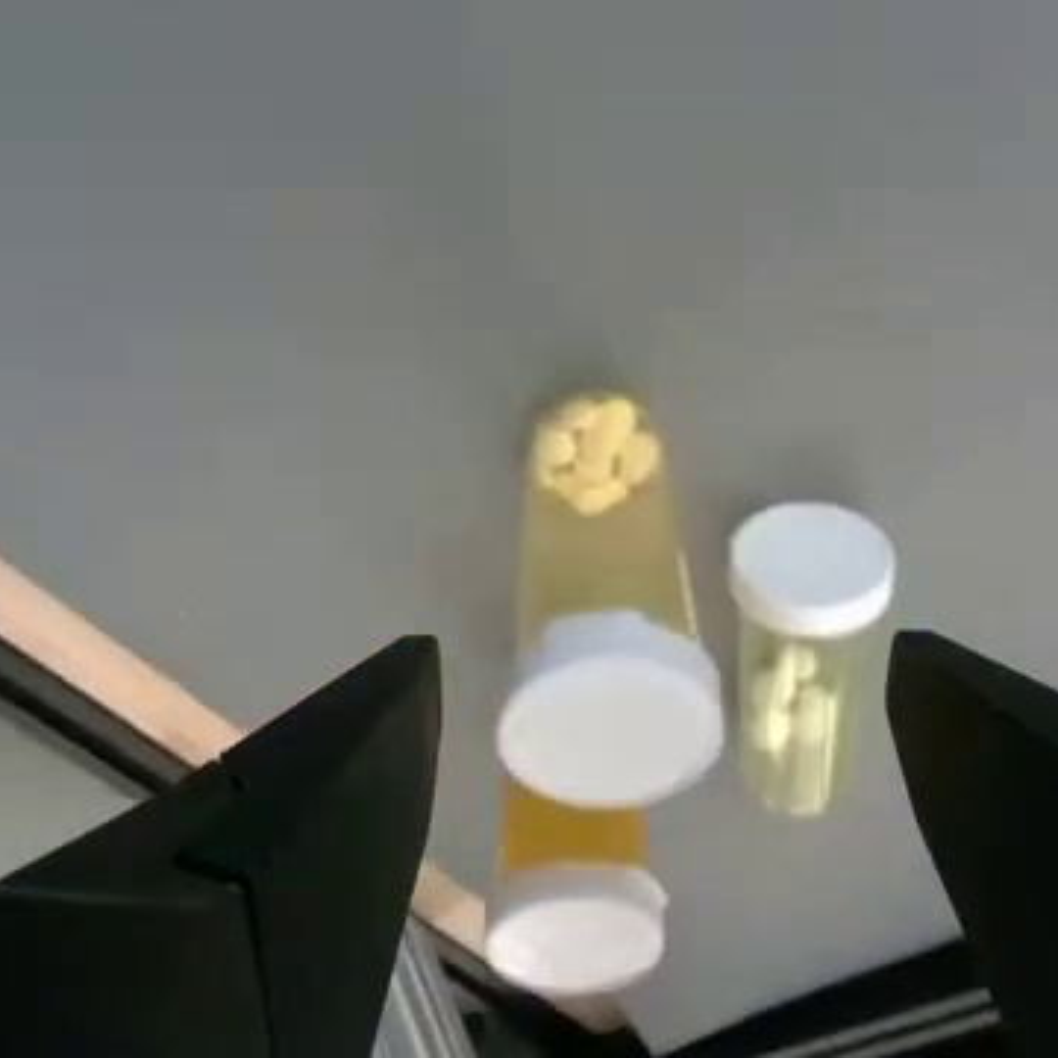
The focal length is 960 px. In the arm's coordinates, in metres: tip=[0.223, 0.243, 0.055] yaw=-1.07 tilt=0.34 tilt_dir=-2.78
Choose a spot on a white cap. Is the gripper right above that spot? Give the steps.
White cap: pixel (612, 724)
Spot straight below the gripper: (686, 690)
Gap right in the picture ≈ -0.008 m
Gap up in the picture ≈ -0.002 m
Picture right, in the arm's axes = (cos(yaw), sin(yaw)) = (cos(-1.07), sin(-1.07)) = (0.480, -0.877)
Picture up, in the arm's axes = (-sin(yaw), cos(yaw)) = (0.877, 0.480)
Move = gap right × picture right + gap up × picture up = -0.008 × (0.480, -0.877) + (-0.002) × (0.877, 0.480) = (-0.006, 0.006) m
Target = tip + move = (0.223, 0.243) + (-0.006, 0.006) = (0.217, 0.249) m
Distance to move = √((-0.006)² + 0.006²) = 0.008 m
Lined up (within 0.02 m)? 0.008 < 0.02, so yes
